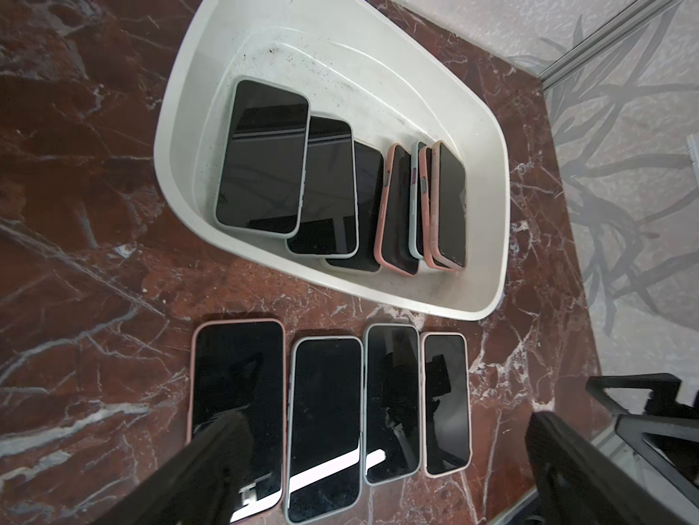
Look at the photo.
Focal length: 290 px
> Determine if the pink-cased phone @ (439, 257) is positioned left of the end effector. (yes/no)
no
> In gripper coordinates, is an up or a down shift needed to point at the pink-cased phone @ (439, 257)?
You'd move down.
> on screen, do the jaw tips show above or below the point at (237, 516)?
The jaw tips appear above the point at (237, 516) in the camera image.
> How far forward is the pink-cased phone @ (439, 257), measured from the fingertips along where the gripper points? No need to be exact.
Estimated 25 cm.
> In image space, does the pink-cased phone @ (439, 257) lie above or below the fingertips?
In the frame, the pink-cased phone @ (439, 257) is above the fingertips.
